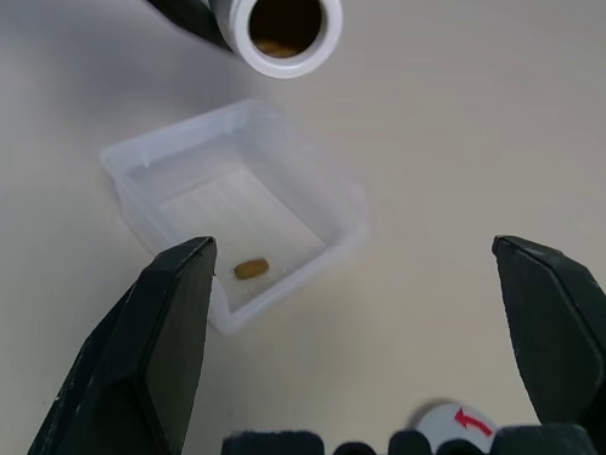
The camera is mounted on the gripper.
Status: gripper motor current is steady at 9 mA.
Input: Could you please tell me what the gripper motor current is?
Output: It is 9 mA.
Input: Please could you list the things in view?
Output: There is a translucent plastic container, a small brown oblong piece, an open white bottle, a white cap with a red arrow, and dark gripper fingers.
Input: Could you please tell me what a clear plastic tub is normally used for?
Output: It is normally used for holding or storing small items.
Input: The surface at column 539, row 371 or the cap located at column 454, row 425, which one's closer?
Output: the surface at column 539, row 371
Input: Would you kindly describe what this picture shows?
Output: A gripper's two dark fingers are open above a pale surface with a translucent container holding a small brown piece, an open white bottle and a white cap with a red arrow.
